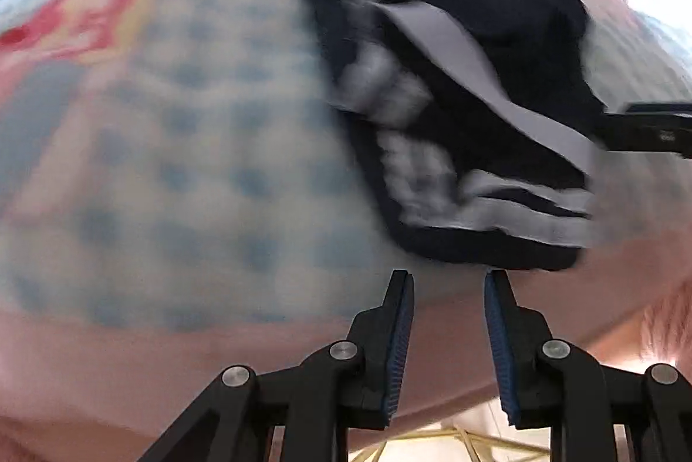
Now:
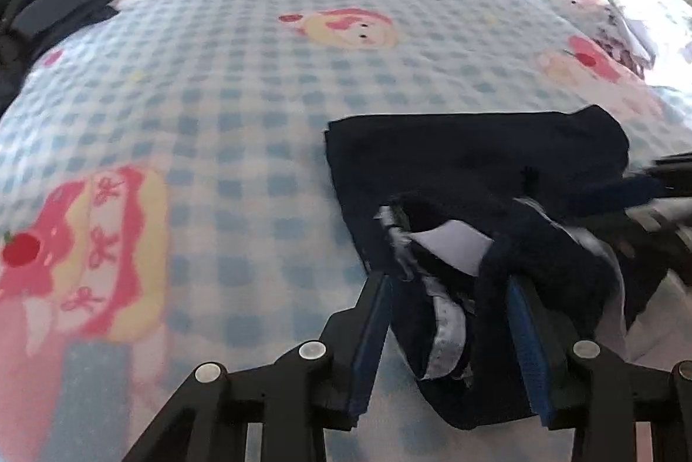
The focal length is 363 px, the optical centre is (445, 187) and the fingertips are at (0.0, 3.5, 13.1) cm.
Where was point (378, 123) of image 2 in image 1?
out of view
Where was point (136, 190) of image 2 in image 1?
out of view
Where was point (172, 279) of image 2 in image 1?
[141, 37]
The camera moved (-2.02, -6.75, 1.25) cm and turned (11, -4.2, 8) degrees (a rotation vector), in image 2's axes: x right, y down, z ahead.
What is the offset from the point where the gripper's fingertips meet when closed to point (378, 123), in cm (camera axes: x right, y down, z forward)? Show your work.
Match in image 1: out of view, so can't triangulate
Depth ≈ 20.8 cm
Right of the camera = (x - centre x) · depth / focal length = (378 - 445) · 20.8 / 363 = -3.8 cm
Down from the camera = (y - centre y) · depth / focal length = (123 - 187) · 20.8 / 363 = -3.7 cm
Offset = (right, down, depth) - fingertips = (-3.8, -3.7, 20.8) - (0.0, 3.5, 13.1) = (-3.8, -7.2, 7.7) cm
Between the fingers? no
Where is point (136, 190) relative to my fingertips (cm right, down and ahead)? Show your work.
Match in image 1: out of view, so can't triangulate
Depth ≈ 14.1 cm
Right of the camera ≈ -16.6 cm
Down from the camera ≈ 0.2 cm
Offset = (right, down, depth) - fingertips = (-16.6, 0.2, 14.1) - (0.0, 3.5, 13.1) = (-16.6, -3.3, 1.0) cm
Between the fingers? no
